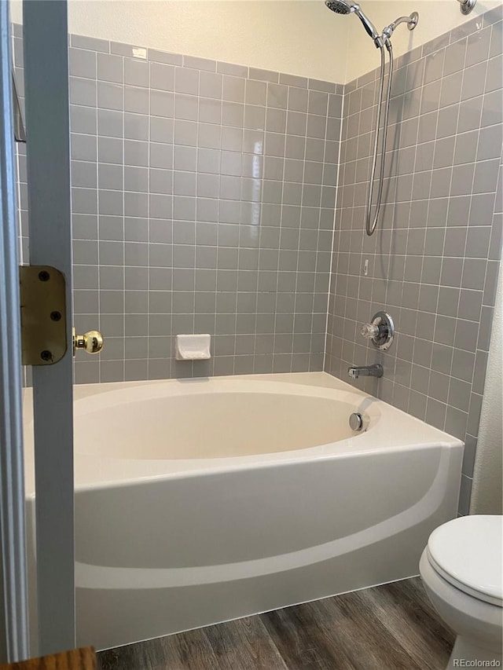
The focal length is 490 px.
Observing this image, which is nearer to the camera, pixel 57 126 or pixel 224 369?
pixel 57 126

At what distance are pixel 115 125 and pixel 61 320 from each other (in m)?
1.85

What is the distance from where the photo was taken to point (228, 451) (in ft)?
7.72

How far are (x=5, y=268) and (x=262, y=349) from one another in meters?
2.11

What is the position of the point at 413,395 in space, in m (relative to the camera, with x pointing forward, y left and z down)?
(2.05, -0.67, 0.25)

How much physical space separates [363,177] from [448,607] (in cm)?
185

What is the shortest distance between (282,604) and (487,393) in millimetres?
1005

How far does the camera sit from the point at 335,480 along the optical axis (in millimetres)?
1650

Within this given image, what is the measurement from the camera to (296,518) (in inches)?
63.4

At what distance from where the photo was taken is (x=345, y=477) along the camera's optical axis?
5.46 feet

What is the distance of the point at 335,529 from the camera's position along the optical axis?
1682 mm

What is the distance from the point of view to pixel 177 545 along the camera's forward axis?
4.83 ft

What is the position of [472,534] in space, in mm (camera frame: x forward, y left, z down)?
(1312, -590, 532)

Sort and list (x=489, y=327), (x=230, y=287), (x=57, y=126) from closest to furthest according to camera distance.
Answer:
1. (x=57, y=126)
2. (x=489, y=327)
3. (x=230, y=287)

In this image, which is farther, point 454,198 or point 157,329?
point 157,329

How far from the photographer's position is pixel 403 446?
1.76 metres

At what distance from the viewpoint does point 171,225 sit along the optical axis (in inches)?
90.5

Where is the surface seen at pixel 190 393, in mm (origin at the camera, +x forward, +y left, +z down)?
(2271, 281, 268)

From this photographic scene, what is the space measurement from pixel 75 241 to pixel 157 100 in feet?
2.38

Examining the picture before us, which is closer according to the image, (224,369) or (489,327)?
(489,327)

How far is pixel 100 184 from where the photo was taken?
7.06 ft

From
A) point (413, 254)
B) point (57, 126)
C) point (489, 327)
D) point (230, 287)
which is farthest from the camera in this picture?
point (230, 287)

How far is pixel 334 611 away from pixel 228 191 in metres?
1.81
